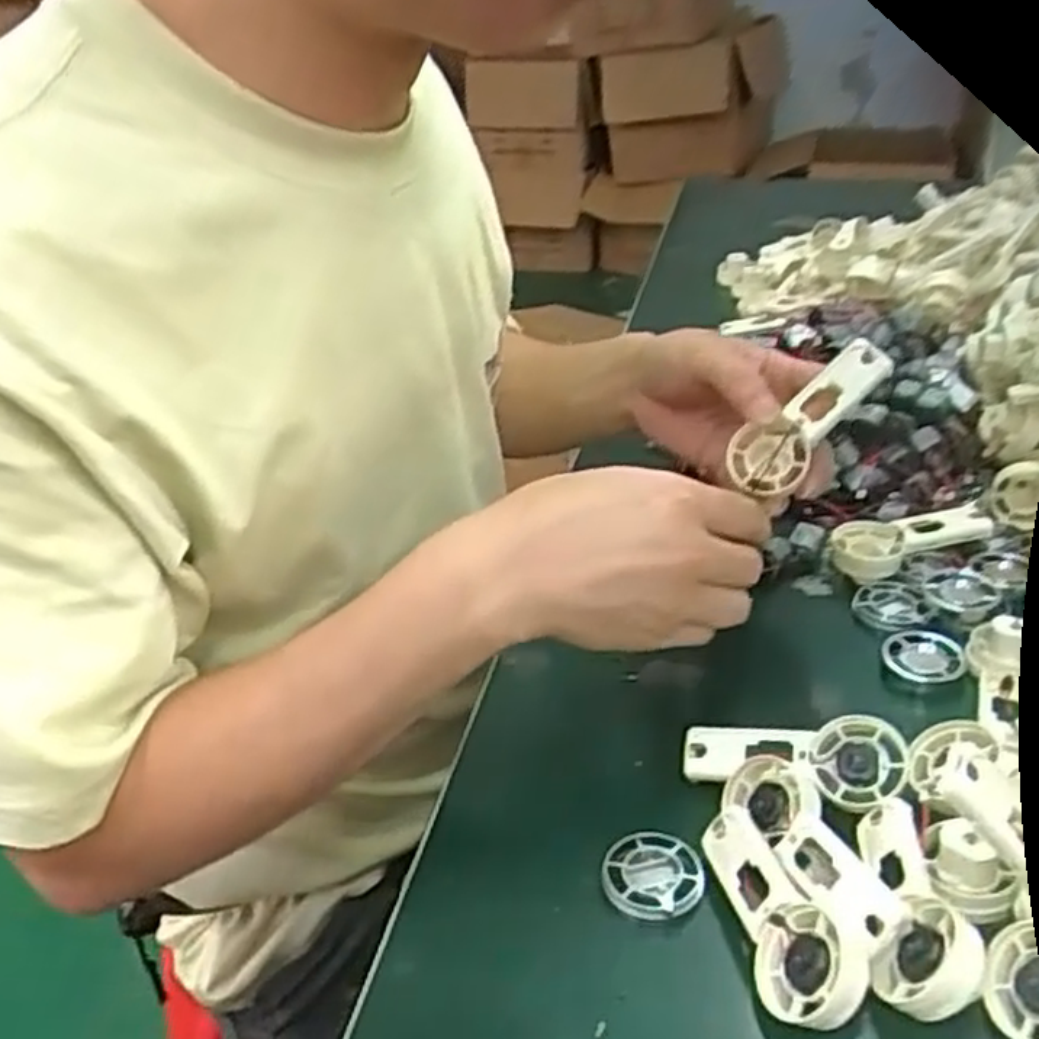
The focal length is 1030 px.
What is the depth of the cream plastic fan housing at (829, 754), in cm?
44.6
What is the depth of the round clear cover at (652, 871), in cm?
41.5
